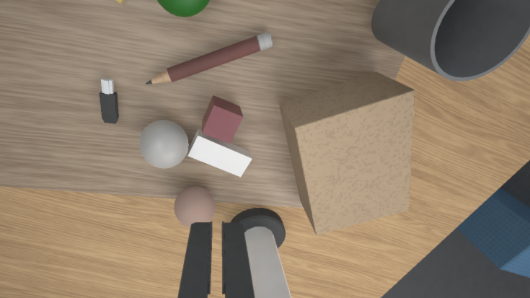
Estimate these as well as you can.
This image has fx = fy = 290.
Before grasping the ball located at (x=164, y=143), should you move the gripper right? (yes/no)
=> no
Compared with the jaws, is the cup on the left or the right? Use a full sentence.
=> Measured against the claw, the cup lies right.
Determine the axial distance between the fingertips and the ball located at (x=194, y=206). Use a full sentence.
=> Measured along the approach axis, the fingertips are short of the ball located at (x=194, y=206) by 209 mm.
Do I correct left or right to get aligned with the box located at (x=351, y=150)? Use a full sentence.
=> With the gripper as reference, the box located at (x=351, y=150) sits to the right.
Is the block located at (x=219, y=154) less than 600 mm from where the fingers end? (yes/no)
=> yes
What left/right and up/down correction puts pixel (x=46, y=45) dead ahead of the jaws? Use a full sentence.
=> For the TCP to aim directly at pixel (x=46, y=45), the required in-plane correction is 181 mm left and 31 mm up.
